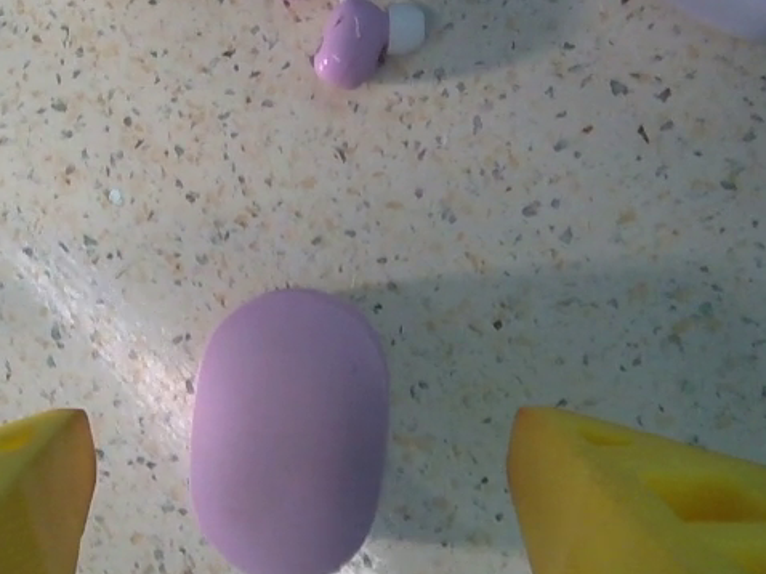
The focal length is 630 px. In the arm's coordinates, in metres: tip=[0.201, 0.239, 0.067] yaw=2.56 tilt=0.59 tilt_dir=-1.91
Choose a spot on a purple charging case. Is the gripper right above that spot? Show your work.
Purple charging case: pixel (289, 435)
Going straight down, the gripper lands at: (325, 401)
Error right in the picture ~ -0.007 m
Error up in the picture ~ -0.007 m
Picture right, in the arm's axes = (cos(yaw), sin(yaw)) = (cos(2.56), sin(2.56)) = (-0.836, 0.549)
Picture up, in the arm's axes = (-sin(yaw), cos(yaw)) = (-0.549, -0.836)
Move = error right * picture right + error up * picture up = -0.007 * (-0.836, 0.549) + (-0.007) * (-0.549, -0.836) = (0.010, 0.002) m
Target = tip + move = (0.201, 0.239) + (0.010, 0.002) = (0.211, 0.241) m
Length of the move = sqrt(0.010**2 + 0.002**2) = 0.010 m
Lined up (within 0.02 m)? 0.010 < 0.02, so yes
